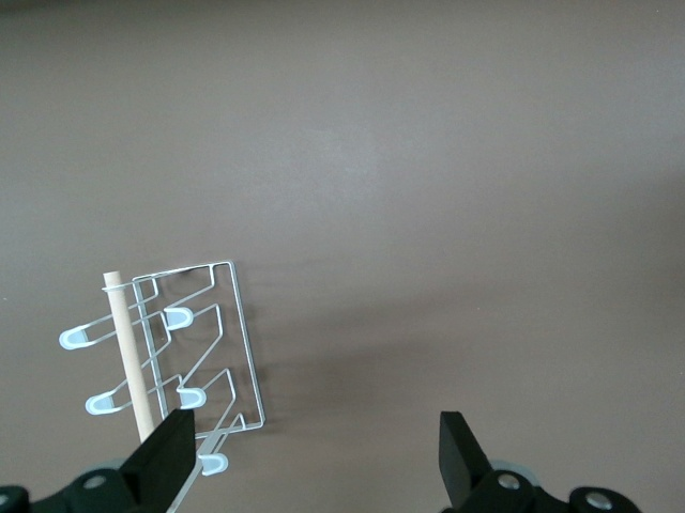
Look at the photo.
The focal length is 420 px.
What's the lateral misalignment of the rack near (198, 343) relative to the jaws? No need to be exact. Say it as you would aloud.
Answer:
Left one hundred eighty-four millimetres.
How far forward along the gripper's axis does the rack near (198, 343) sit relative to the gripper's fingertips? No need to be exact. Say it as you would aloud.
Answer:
Three hundred seventy-three millimetres.
